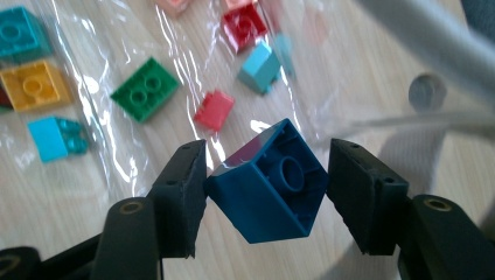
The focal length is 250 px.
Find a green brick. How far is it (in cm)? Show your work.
Location: (145, 89)
Endpoints: (125, 111), (166, 71)
Apparent size = √((166 - 125)² + (111 - 71)²) = 57 px
Actual size ≈ 4.7 cm
Distance = focal length × actual size / apparent size = 250 × 4.7 / 57 = 20.6 cm
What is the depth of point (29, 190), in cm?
21.0
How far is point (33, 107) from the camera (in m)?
0.19
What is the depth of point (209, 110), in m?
0.21
